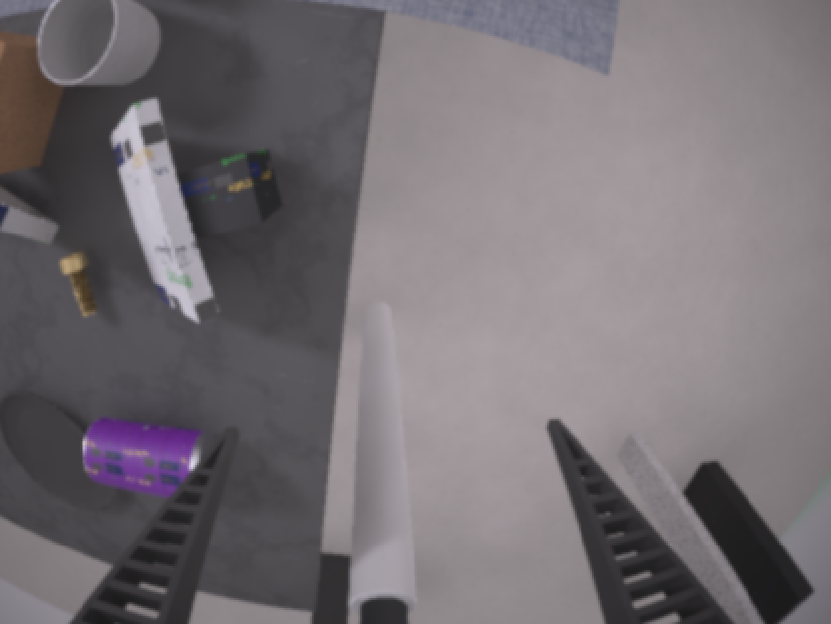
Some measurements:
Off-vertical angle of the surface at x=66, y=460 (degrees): 90
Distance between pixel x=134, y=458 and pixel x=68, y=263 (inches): 6.8
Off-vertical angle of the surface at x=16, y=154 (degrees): 0
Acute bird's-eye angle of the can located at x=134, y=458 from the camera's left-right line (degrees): 3
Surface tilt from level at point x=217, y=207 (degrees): 0
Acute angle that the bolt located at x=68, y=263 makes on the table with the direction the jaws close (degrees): 84
